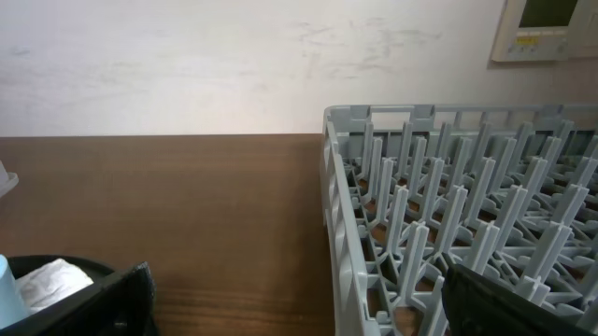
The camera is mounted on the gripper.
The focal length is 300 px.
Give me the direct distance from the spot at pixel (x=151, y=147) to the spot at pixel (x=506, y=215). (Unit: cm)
About 57.1 centimetres
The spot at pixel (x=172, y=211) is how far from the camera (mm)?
About 408 millimetres
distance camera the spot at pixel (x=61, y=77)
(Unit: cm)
About 58.4 centimetres
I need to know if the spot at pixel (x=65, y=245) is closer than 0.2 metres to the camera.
No
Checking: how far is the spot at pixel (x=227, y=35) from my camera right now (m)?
About 0.539 metres
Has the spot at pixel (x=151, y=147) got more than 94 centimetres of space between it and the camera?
No
